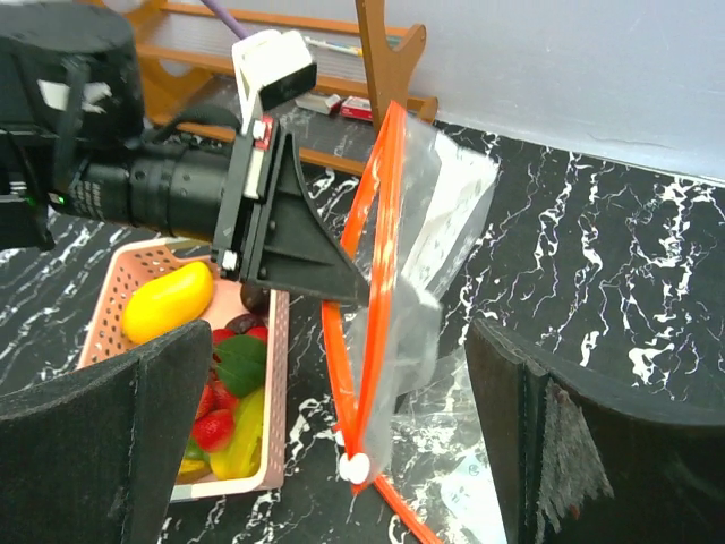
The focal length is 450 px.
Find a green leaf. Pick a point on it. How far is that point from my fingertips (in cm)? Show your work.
Where the fingertips would meet: at (339, 326), depth: about 14.9 cm
Green leaf: at (242, 354), depth: about 42.5 cm
Forward = object depth - fingertip depth = 42.5 - 14.9 = 27.6 cm
Right of the fingertips: about -10.7 cm
Down from the fingertips: about 5.8 cm
Straight-line distance = sqrt(forward^2 + right^2 + down^2) = sqrt(27.6^2 + (-10.7)^2 + 5.8^2) = 30.2 cm
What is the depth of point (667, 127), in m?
0.580
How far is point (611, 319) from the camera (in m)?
0.494
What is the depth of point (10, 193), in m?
0.238
